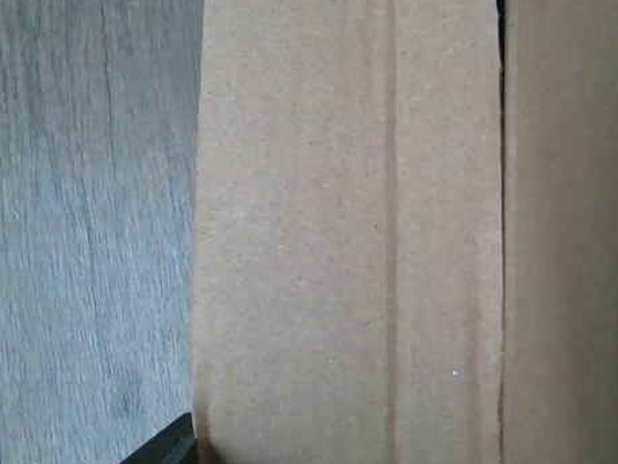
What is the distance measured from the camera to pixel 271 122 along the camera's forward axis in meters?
0.091

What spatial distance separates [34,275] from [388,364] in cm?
15.1

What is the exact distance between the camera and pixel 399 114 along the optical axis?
8.7 centimetres

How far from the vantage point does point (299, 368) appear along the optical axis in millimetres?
84

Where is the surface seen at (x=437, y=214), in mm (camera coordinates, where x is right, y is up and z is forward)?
(21, 3, 84)

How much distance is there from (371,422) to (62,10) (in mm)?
194

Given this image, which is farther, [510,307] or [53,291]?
[53,291]

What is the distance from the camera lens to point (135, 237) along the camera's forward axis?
0.185 meters

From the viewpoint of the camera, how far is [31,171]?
0.638 ft

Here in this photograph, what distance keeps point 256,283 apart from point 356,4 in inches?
1.97

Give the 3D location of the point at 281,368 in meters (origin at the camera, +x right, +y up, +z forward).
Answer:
(-0.004, -0.022, 0.084)

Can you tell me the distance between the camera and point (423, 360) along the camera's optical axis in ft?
0.267

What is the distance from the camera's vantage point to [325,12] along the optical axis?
9.1cm

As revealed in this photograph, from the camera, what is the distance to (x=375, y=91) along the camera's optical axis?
3.47 inches

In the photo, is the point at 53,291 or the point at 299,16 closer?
the point at 299,16

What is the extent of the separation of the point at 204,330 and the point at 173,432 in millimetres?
17

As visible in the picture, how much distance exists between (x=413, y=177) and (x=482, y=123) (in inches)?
0.56

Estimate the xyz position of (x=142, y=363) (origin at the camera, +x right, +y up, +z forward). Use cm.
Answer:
(-5.5, -4.4, 17.8)

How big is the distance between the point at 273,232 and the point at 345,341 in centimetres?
2.1

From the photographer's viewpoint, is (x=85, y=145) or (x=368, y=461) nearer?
(x=368, y=461)

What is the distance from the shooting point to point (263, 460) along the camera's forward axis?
0.082 metres
